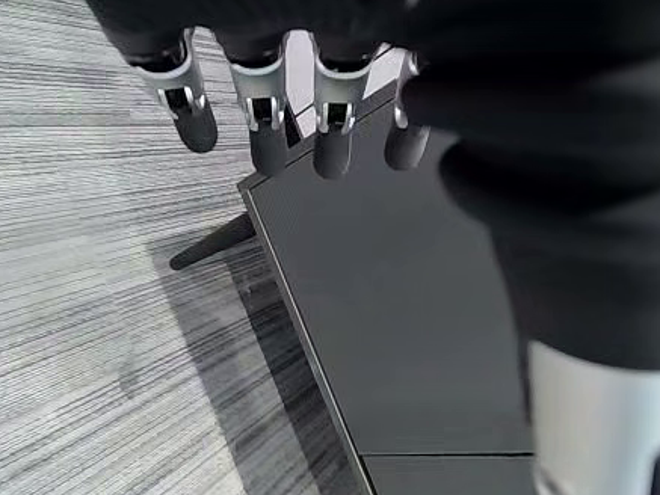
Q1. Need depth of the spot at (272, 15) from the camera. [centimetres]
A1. around 7 centimetres

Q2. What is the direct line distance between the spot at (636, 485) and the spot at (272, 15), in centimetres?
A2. around 10 centimetres

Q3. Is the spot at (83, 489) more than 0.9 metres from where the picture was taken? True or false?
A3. false

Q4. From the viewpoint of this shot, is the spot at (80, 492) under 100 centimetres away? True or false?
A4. true

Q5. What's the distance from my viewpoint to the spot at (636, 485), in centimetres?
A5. around 8 centimetres

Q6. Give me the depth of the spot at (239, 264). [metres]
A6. around 0.80 metres

